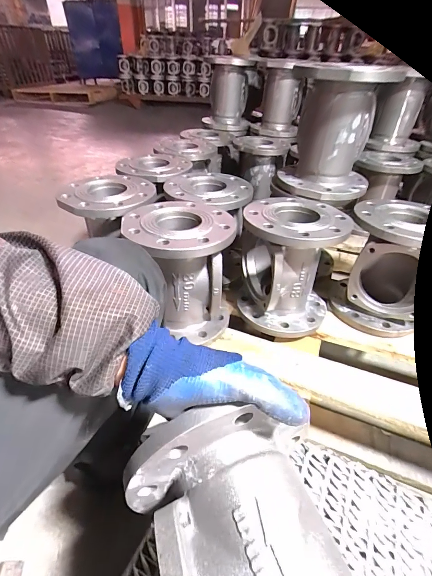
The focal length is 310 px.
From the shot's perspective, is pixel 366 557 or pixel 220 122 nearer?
pixel 366 557

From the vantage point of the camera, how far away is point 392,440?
23.36 inches

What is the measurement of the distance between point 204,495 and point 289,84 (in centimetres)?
113.5

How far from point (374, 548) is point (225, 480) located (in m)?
0.237

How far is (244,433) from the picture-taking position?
273 millimetres

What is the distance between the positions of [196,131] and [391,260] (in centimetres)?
77.8

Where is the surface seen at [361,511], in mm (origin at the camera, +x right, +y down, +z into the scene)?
(175, 267, 365)

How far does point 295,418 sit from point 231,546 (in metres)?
0.099

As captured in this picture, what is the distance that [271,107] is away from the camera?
1173 millimetres

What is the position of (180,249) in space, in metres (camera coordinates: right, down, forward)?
(-0.052, -0.056, 0.447)

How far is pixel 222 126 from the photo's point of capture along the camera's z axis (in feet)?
3.661

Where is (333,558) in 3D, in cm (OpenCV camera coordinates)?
(8.4, 19.5, 22.0)

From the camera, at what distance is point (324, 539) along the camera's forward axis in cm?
22.9

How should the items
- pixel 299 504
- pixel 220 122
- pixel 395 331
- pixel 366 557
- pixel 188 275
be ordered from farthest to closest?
pixel 220 122, pixel 395 331, pixel 188 275, pixel 366 557, pixel 299 504

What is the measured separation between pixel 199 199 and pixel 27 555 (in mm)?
659

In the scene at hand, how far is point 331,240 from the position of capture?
1.609ft

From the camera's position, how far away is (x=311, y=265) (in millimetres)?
571

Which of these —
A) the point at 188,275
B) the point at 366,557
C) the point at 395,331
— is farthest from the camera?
the point at 395,331

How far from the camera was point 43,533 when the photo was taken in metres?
0.498

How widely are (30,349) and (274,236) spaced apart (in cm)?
38.2

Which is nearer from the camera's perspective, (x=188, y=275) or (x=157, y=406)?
(x=157, y=406)

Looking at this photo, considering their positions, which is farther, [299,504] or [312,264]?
[312,264]

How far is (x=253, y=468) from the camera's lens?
0.252 metres
